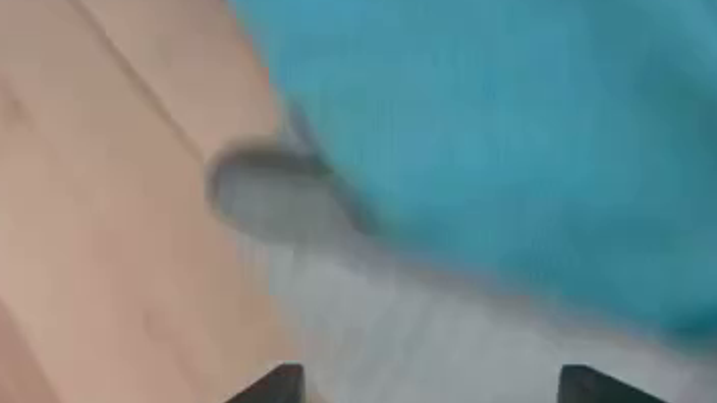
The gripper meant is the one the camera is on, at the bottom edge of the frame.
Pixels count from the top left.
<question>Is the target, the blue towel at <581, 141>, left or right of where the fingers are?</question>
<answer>The blue towel at <581, 141>? right.</answer>
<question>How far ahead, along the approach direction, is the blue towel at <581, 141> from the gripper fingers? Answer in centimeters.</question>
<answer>Roughly 7.4 centimeters.</answer>
